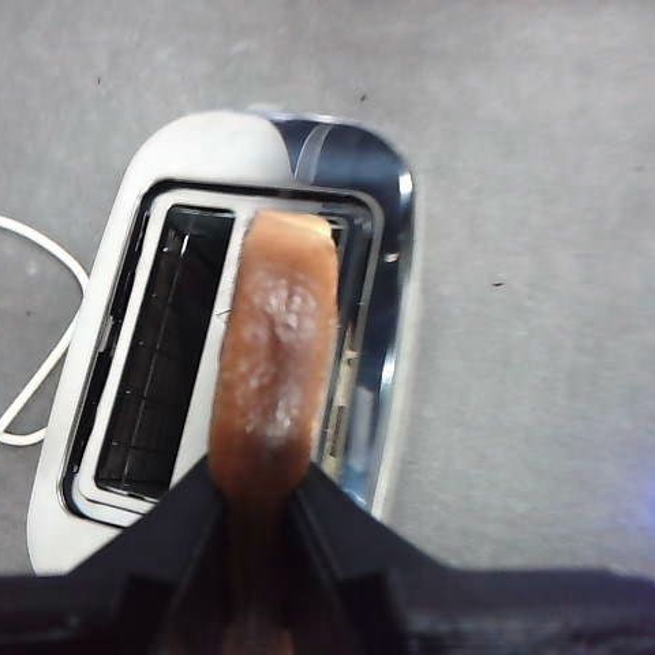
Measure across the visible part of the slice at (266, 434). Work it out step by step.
Actual span ≈ 1.7 cm
Edge pixels: (209, 427), (315, 441)
Span in the image = √((315 - 209)² + (441 - 427)²) = 107 px
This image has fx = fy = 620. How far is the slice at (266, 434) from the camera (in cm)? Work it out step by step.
Depth = focal length × actual span / span in the image = 620 × 1.7 / 107 = 9.9 cm
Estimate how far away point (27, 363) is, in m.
0.518
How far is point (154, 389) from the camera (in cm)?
32.6
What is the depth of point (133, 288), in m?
0.305
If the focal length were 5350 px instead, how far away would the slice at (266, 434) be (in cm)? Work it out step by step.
Depth = focal length × actual span / span in the image = 5350 × 1.7 / 107 = 85.0 cm
